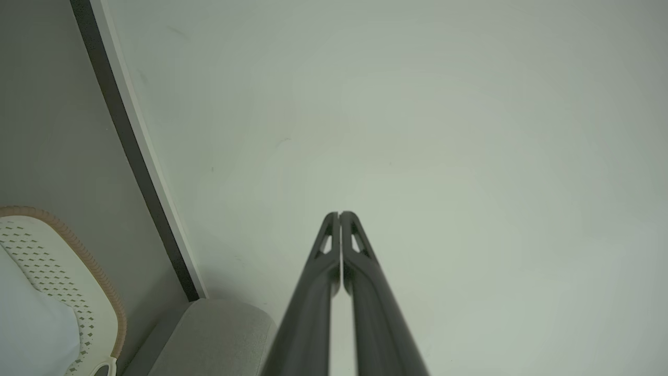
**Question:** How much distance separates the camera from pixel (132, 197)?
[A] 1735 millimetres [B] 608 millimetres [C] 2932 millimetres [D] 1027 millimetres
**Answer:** B

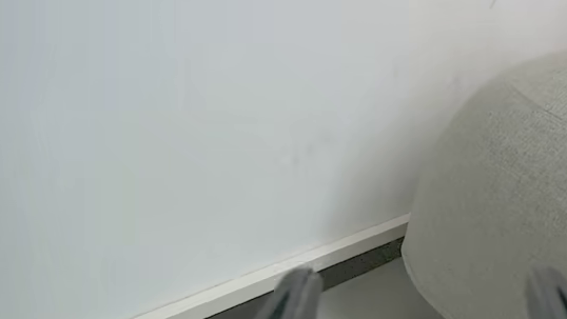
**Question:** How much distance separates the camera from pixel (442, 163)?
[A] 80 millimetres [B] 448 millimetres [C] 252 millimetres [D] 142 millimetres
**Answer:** B

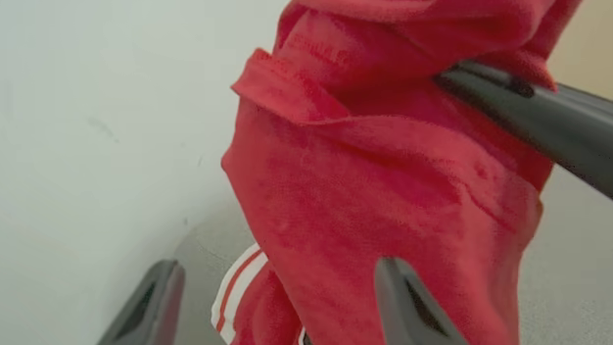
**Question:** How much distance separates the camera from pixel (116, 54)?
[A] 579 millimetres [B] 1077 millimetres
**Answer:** A

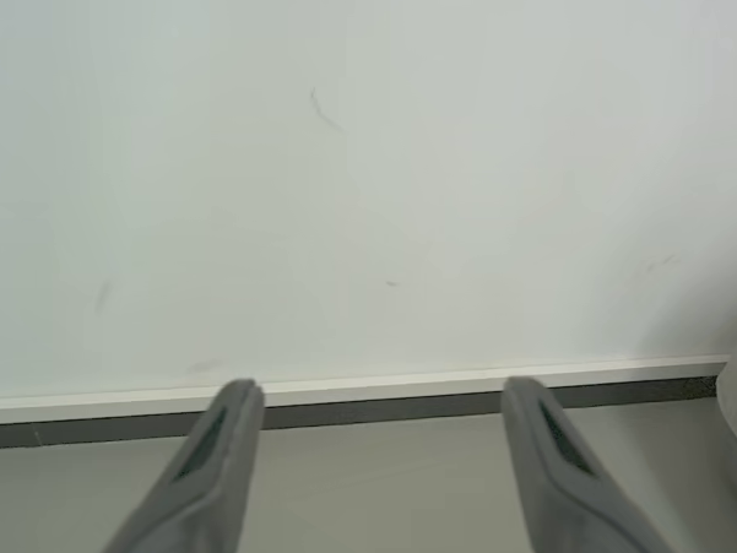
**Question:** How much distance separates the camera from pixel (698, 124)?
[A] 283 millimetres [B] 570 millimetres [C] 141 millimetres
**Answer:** B

